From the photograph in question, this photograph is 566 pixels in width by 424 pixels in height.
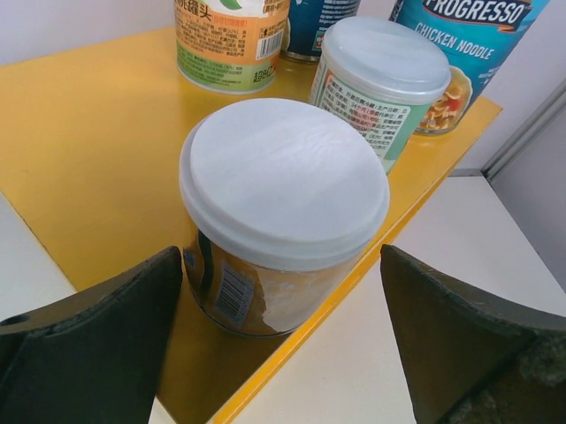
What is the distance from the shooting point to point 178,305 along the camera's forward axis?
144mm

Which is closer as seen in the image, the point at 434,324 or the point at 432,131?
the point at 434,324

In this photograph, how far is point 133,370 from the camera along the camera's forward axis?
0.332 feet

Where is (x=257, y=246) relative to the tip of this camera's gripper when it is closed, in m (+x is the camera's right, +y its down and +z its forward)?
(-0.005, -0.010, -0.061)

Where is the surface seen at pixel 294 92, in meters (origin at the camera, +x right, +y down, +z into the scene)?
(0.006, -0.090, 0.258)

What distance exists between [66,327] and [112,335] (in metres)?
0.020

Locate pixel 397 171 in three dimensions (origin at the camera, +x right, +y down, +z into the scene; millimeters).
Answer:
(74, -27, 228)

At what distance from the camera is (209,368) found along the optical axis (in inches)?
5.23

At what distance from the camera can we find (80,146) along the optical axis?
18.6cm

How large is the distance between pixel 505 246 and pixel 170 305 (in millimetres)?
750

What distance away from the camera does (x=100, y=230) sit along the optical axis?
15.8 cm

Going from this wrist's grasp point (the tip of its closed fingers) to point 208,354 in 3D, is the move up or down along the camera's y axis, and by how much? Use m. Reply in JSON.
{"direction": "down", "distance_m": 0.038}

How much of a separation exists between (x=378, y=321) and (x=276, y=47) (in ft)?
1.461

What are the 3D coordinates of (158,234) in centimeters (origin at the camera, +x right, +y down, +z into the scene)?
(-6.0, 1.0, 16.3)

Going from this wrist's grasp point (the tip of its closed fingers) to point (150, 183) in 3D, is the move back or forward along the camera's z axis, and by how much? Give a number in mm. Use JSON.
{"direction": "forward", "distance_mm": 31}

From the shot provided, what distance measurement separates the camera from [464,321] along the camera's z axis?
8.0cm

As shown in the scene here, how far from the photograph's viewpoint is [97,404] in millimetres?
82

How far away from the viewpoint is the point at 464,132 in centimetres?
27.4

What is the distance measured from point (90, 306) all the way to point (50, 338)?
0.018 meters

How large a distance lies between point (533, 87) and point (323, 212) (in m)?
0.772

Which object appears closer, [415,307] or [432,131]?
[415,307]

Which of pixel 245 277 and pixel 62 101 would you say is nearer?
pixel 245 277

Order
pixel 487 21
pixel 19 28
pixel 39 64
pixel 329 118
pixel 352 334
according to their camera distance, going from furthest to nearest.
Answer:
pixel 352 334 > pixel 19 28 > pixel 39 64 > pixel 487 21 > pixel 329 118

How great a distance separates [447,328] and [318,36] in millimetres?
245

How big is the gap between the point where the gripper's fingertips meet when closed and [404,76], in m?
0.102

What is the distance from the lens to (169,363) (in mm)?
131

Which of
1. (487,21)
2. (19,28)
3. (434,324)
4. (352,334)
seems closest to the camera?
(434,324)
